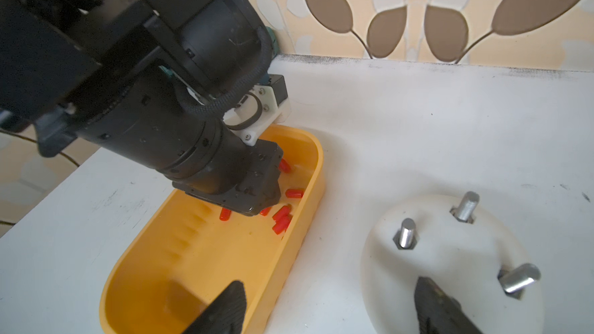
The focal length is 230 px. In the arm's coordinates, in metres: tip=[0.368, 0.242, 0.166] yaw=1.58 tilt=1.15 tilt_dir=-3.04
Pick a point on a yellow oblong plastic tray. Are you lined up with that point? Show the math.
Yellow oblong plastic tray: at (188, 252)
Spot straight below the gripper: (360, 330)
Gap right in the picture ≈ -0.217 m
Gap up in the picture ≈ 0.079 m
Picture right, in the arm's axes = (cos(yaw), sin(yaw)) = (cos(1.58), sin(1.58)) = (-0.009, 1.000)
Picture up, in the arm's axes = (-sin(yaw), cos(yaw)) = (-1.000, -0.009)
Move = gap right × picture right + gap up × picture up = -0.217 × (-0.009, 1.000) + 0.079 × (-1.000, -0.009) = (-0.077, -0.218) m
Goal = tip + move = (0.368, 0.242) + (-0.077, -0.218) = (0.291, 0.024) m
Distance to move = √((-0.077)² + (-0.218)²) = 0.231 m
Lined up (within 0.02 m)? 0.231 ≥ 0.02, so no
